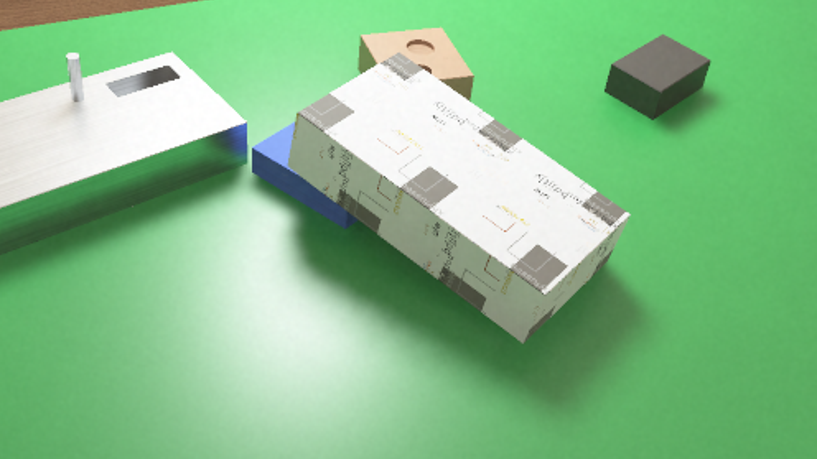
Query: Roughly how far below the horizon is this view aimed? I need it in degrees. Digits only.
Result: 41
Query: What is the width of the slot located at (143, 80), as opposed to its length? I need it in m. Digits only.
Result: 0.019
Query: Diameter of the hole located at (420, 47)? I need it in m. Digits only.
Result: 0.022
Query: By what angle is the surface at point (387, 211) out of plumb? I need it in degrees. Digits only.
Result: 0
